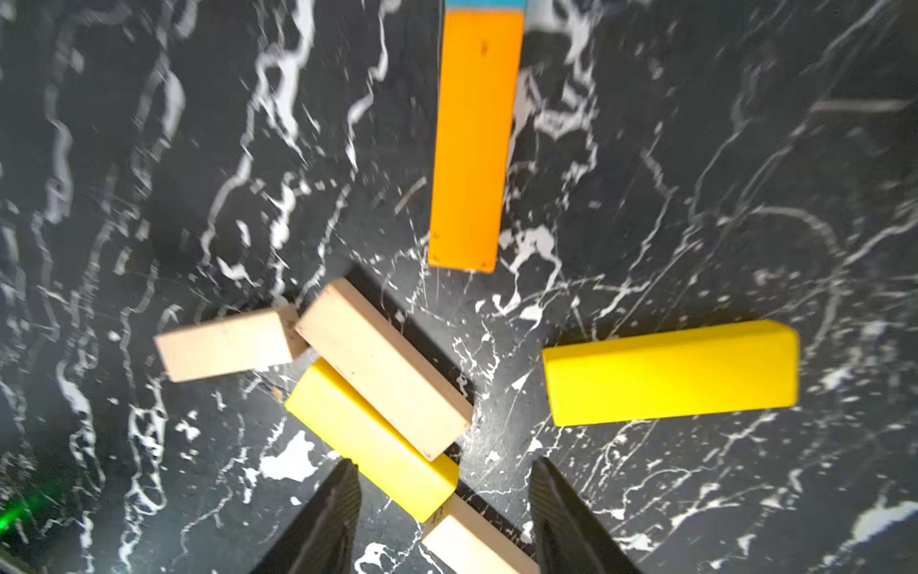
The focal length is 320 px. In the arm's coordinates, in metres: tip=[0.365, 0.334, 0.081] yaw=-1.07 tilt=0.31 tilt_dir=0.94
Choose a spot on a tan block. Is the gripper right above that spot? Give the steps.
Tan block: pixel (342, 325)
Spot straight below the gripper: (465, 374)
Offset right in the picture ≈ -0.056 m
Offset up in the picture ≈ 0.025 m
Picture right, in the arm's axes = (cos(yaw), sin(yaw)) = (cos(-1.07), sin(-1.07)) = (0.480, -0.877)
Picture up, in the arm's axes = (-sin(yaw), cos(yaw)) = (0.877, 0.480)
Move = offset right × picture right + offset up × picture up = -0.056 × (0.480, -0.877) + 0.025 × (0.877, 0.480) = (-0.005, 0.061) m
Goal = tip + move = (0.365, 0.334) + (-0.005, 0.061) = (0.360, 0.395) m
Distance to move = √((-0.005)² + 0.061²) = 0.061 m
Lined up (within 0.02 m)? 0.061 ≥ 0.02, so no
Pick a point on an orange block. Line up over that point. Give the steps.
Orange block: pixel (482, 34)
Spot straight below the gripper: (465, 374)
Offset right in the picture ≈ 0.005 m
Offset up in the picture ≈ 0.130 m
Picture right, in the arm's axes = (cos(yaw), sin(yaw)) = (cos(-1.07), sin(-1.07)) = (0.480, -0.877)
Picture up, in the arm's axes = (-sin(yaw), cos(yaw)) = (0.877, 0.480)
Move = offset right × picture right + offset up × picture up = 0.005 × (0.480, -0.877) + 0.130 × (0.877, 0.480) = (0.116, 0.058) m
Goal = tip + move = (0.365, 0.334) + (0.116, 0.058) = (0.481, 0.392) m
Distance to move = √(0.116² + 0.058²) = 0.130 m
Lined up already (within 0.02 m)? 0.130 ≥ 0.02, so no
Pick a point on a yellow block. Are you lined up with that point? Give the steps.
Yellow block: pixel (712, 369)
Spot straight below the gripper: (465, 374)
Offset right in the picture ≈ 0.098 m
Offset up in the picture ≈ 0.017 m
Picture right, in the arm's axes = (cos(yaw), sin(yaw)) = (cos(-1.07), sin(-1.07)) = (0.480, -0.877)
Picture up, in the arm's axes = (-sin(yaw), cos(yaw)) = (0.877, 0.480)
Move = offset right × picture right + offset up × picture up = 0.098 × (0.480, -0.877) + 0.017 × (0.877, 0.480) = (0.062, -0.078) m
Goal = tip + move = (0.365, 0.334) + (0.062, -0.078) = (0.427, 0.256) m
Distance to move = √(0.062² + (-0.078)²) = 0.100 m
Lined up (within 0.02 m)? 0.100 ≥ 0.02, so no
